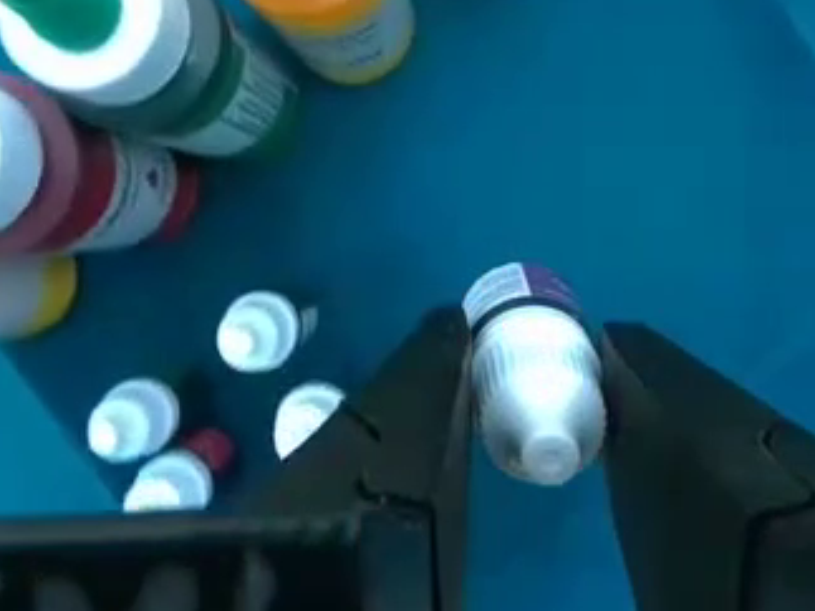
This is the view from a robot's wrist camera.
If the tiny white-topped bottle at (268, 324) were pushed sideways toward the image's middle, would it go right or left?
Right.
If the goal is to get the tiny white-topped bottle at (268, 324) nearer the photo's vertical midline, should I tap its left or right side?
Left.
